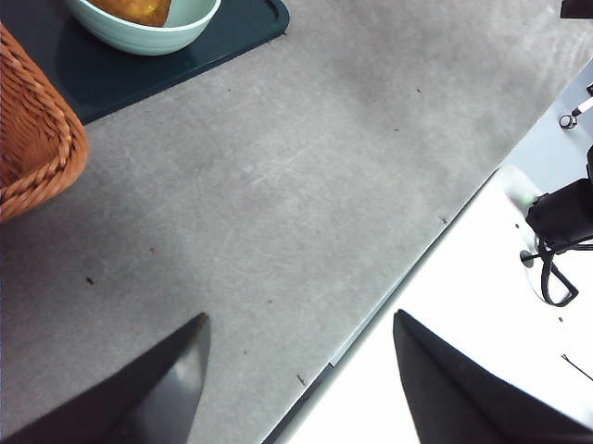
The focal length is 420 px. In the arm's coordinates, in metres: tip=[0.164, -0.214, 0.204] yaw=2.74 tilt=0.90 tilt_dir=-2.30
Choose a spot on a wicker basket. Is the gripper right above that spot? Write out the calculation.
Wicker basket: pixel (44, 142)
Spot straight below the gripper: (200, 390)
Error right in the image ≈ -0.112 m
Error up in the image ≈ 0.123 m
Image right, in the arm's axes = (cos(yaw), sin(yaw)) = (cos(2.74), sin(2.74)) = (-0.920, 0.391)
Image up, in the arm's axes = (-sin(yaw), cos(yaw)) = (-0.391, -0.920)
Move = error right × image right + error up × image up = -0.112 × (-0.920, 0.391) + 0.123 × (-0.391, -0.920) = (0.055, -0.157) m
New position = tip + move = (0.164, -0.214) + (0.055, -0.157) = (0.219, -0.371) m
Distance to move = √(0.055² + (-0.157)²) = 0.166 m
Lined up (within 0.02 m)? 0.166 ≥ 0.02, so no
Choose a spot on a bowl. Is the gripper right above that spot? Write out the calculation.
Bowl: pixel (159, 39)
Spot straight below the gripper: (200, 390)
Error right in the image ≈ -0.065 m
Error up in the image ≈ 0.229 m
Image right, in the arm's axes = (cos(yaw), sin(yaw)) = (cos(2.74), sin(2.74)) = (-0.920, 0.391)
Image up, in the arm's axes = (-sin(yaw), cos(yaw)) = (-0.391, -0.920)
Move = error right × image right + error up × image up = -0.065 × (-0.920, 0.391) + 0.229 × (-0.391, -0.920) = (-0.030, -0.236) m
New position = tip + move = (0.164, -0.214) + (-0.030, -0.236) = (0.134, -0.450) m
Distance to move = √((-0.030)² + (-0.236)²) = 0.238 m
Lined up (within 0.02 m)? 0.238 ≥ 0.02, so no
